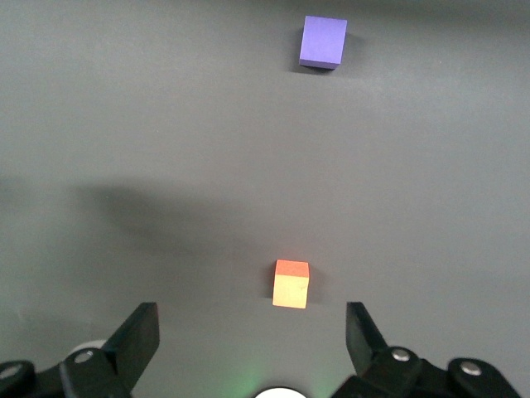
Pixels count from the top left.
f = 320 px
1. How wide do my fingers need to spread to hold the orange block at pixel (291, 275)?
2.4 inches.
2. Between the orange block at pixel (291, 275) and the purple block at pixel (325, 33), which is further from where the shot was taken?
The orange block.
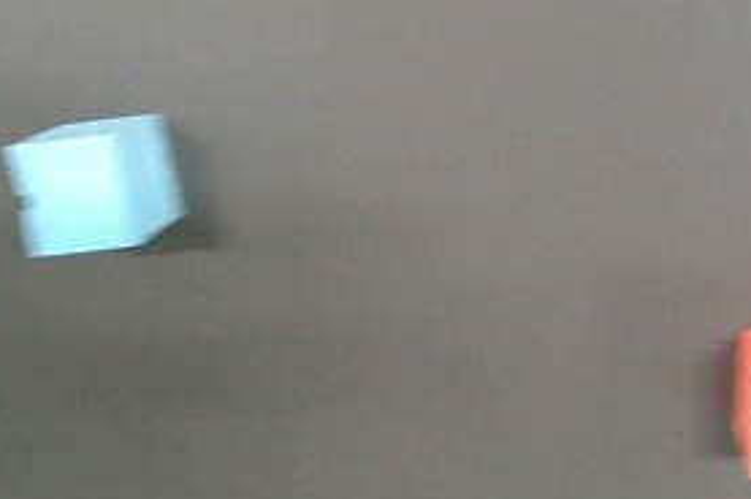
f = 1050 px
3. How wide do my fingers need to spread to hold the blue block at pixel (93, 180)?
3.4 inches.
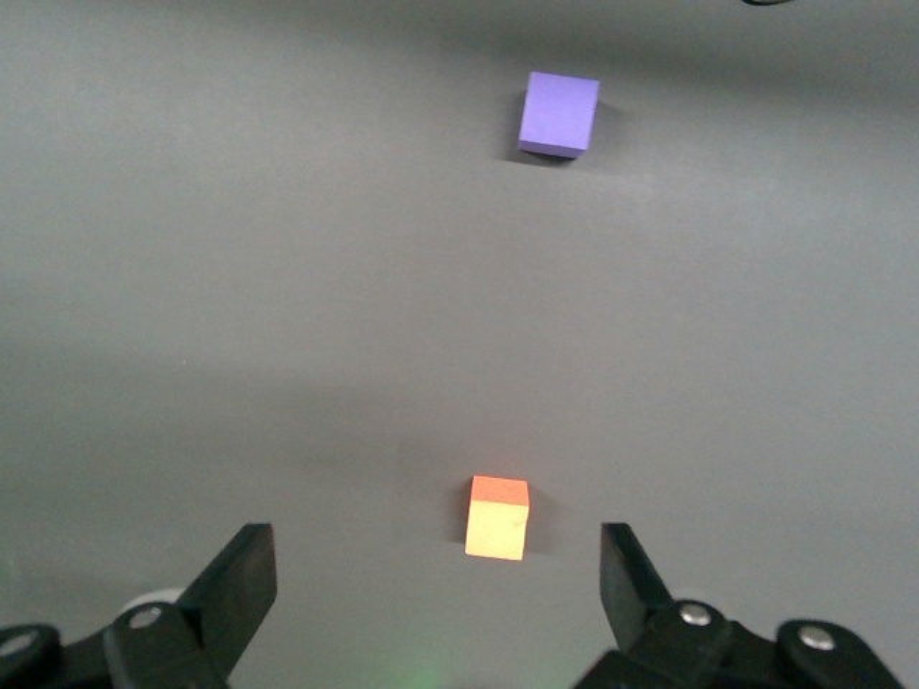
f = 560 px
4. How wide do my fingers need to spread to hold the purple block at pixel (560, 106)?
2.5 inches.
